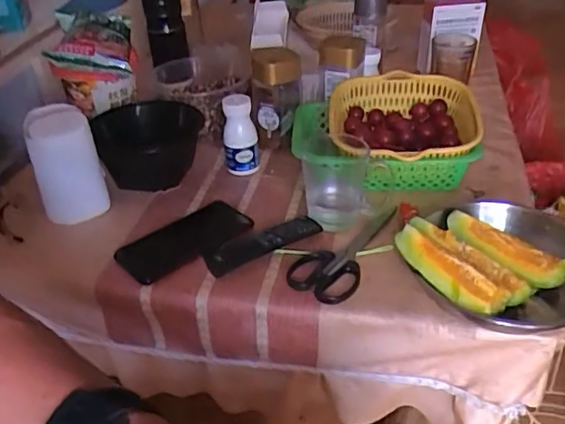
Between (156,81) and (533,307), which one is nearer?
(533,307)

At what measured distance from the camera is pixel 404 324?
573 mm

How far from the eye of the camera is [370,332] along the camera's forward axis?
588 millimetres

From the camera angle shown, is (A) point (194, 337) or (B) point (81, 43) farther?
(B) point (81, 43)

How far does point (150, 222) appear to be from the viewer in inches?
28.74

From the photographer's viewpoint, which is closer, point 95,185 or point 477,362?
point 477,362

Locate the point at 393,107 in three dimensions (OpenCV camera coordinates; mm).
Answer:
(167, -157, 855)

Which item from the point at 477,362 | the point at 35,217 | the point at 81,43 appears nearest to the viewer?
the point at 477,362

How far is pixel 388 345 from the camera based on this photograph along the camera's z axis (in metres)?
0.592

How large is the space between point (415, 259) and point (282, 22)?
523 millimetres

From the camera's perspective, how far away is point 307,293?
0.604m

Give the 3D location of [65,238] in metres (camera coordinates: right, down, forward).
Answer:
(-0.276, 0.034, 0.713)

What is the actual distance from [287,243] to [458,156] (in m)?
0.242

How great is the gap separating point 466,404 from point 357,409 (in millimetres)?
124

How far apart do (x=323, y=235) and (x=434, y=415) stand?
0.797 feet

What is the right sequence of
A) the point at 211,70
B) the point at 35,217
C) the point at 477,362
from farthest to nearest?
the point at 211,70
the point at 35,217
the point at 477,362

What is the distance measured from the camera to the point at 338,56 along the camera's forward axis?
0.858 m

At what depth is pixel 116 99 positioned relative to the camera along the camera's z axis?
2.969ft

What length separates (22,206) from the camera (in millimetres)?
745

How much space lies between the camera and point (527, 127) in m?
1.364

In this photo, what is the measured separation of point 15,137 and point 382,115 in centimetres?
65.4

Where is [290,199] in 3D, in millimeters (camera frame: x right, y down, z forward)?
(11, -17, 787)

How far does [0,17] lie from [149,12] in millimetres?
299
